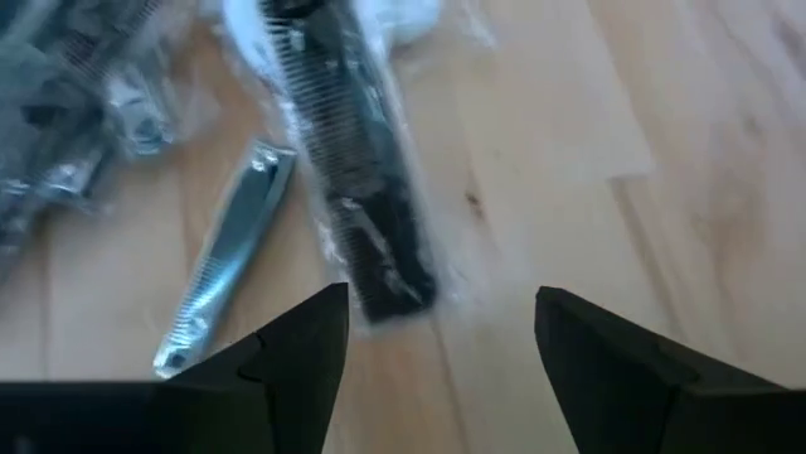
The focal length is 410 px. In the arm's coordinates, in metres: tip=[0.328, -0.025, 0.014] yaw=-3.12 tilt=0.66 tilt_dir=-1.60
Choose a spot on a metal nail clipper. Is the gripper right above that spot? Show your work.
Metal nail clipper: pixel (224, 257)
Where the gripper would land: (430, 310)
Gap right in the image ≈ -0.068 m
Gap up in the image ≈ 0.016 m
Image right, in the arm's axes = (cos(yaw), sin(yaw)) = (cos(-3.12), sin(-3.12)) = (-1.000, -0.022)
Image up, in the arm's axes = (-sin(yaw), cos(yaw)) = (0.022, -1.000)
Move = gap right × image right + gap up × image up = -0.068 × (-1.000, -0.022) + 0.016 × (0.022, -1.000) = (0.068, -0.015) m
New position = tip + move = (0.328, -0.025) + (0.068, -0.015) = (0.396, -0.040) m
Distance to move = √(0.068² + (-0.015)²) = 0.070 m
Lined up (within 0.02 m)? 0.070 ≥ 0.02, so no
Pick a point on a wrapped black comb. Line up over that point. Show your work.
Wrapped black comb: pixel (354, 189)
Where the gripper would land: (430, 310)
Gap right in the image ≈ -0.027 m
Gap up in the image ≈ 0.040 m
Image right, in the arm's axes = (cos(yaw), sin(yaw)) = (cos(-3.12), sin(-3.12)) = (-1.000, -0.022)
Image up, in the arm's axes = (-sin(yaw), cos(yaw)) = (0.022, -1.000)
Move = gap right × image right + gap up × image up = -0.027 × (-1.000, -0.022) + 0.040 × (0.022, -1.000) = (0.028, -0.039) m
New position = tip + move = (0.328, -0.025) + (0.028, -0.039) = (0.356, -0.064) m
Distance to move = √(0.028² + (-0.039)²) = 0.048 m
Already lined up (within 0.02 m)? 0.048 ≥ 0.02, so no
